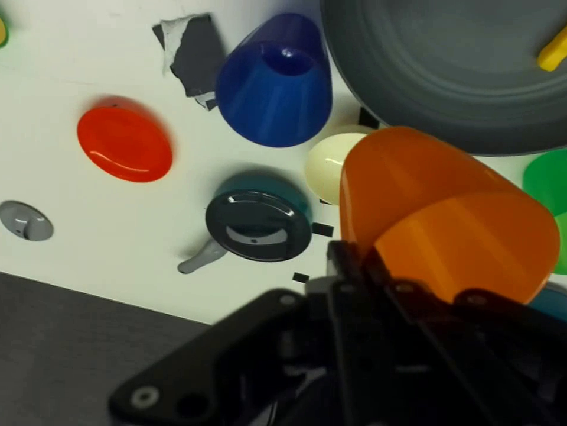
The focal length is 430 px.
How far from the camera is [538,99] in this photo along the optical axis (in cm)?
31.5

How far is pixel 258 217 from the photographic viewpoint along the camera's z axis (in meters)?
0.436

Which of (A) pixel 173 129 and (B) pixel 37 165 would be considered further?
(B) pixel 37 165

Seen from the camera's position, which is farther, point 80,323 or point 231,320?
point 80,323

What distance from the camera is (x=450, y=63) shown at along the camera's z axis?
313 mm

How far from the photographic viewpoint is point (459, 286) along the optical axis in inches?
7.17

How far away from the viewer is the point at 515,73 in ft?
1.019

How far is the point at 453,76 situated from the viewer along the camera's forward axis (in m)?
0.318

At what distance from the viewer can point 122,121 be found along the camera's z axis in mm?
405

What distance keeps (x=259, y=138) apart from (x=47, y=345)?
0.960m

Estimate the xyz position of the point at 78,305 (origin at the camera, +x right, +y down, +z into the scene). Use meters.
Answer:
(-0.520, 0.235, 1.084)

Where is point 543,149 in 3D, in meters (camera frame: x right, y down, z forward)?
(0.183, -0.045, 0.313)

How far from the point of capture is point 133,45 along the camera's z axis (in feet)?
1.165

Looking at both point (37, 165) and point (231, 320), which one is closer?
point (231, 320)

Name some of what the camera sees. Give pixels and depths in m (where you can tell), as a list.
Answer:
- red dish (124, 141): 0.418 m
- pan (258, 218): 0.437 m
- orange cup (450, 225)

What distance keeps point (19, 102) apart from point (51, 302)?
808mm

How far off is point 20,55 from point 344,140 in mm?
295

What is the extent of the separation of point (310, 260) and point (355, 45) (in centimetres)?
28.3
